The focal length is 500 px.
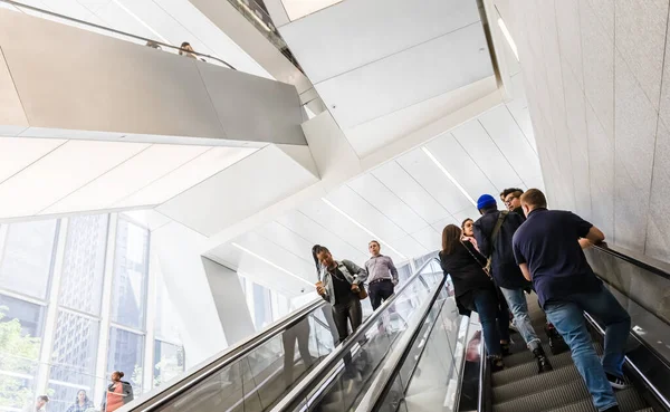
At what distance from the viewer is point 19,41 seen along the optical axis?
5.51 meters

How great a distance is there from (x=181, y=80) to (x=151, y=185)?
2.54 meters

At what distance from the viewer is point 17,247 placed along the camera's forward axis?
11164mm

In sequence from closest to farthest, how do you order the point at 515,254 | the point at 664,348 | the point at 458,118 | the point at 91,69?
the point at 664,348 < the point at 515,254 < the point at 91,69 < the point at 458,118

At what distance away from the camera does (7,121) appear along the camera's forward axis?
510 cm

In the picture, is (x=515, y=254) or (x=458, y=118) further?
(x=458, y=118)

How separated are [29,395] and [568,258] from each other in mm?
8900

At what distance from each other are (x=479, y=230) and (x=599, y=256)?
104 cm

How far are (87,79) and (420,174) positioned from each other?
24.2 ft

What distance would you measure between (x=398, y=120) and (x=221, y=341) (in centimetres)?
718

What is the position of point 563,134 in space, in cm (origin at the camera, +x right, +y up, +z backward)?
(219, 68, -482)

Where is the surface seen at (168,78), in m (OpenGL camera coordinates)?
(-2.58, 1.96, -7.76)

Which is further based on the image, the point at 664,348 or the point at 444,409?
the point at 444,409

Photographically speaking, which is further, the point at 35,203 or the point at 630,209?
the point at 35,203

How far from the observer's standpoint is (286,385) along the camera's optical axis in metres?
5.82

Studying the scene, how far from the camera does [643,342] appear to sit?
3.23 m

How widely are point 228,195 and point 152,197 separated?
1898 millimetres

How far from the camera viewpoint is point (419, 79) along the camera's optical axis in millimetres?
8742

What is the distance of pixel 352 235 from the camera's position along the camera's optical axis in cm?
1389

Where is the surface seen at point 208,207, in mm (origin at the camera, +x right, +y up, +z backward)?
(-3049, -27, -12102)

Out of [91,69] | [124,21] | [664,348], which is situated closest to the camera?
[664,348]

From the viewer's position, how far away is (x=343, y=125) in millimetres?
9859

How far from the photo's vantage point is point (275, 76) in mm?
13305
